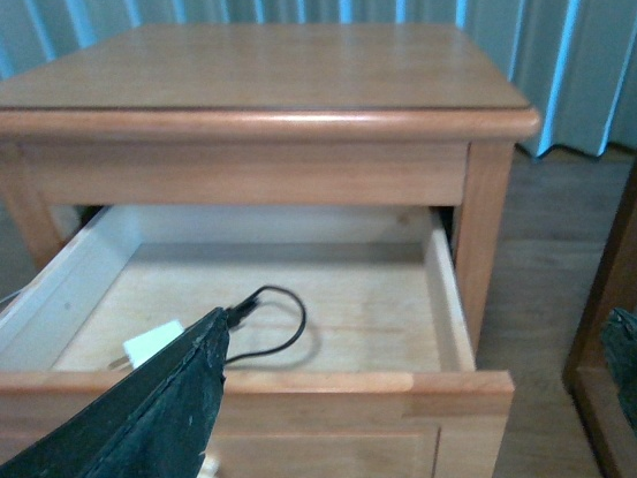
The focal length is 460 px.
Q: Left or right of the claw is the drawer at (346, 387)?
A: Left.
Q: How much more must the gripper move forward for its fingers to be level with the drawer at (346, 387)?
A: About 95 mm.
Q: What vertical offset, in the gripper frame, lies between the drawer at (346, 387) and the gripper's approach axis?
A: 139 mm down.
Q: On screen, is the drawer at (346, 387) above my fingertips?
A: No.
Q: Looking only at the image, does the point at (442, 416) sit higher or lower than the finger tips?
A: Lower.
